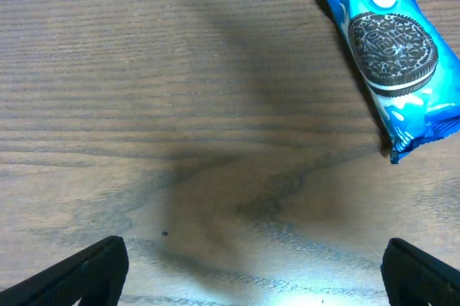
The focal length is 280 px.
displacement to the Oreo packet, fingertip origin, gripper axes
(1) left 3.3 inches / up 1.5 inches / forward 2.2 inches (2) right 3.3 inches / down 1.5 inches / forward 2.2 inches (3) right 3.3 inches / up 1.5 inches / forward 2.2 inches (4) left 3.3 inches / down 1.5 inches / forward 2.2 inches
3
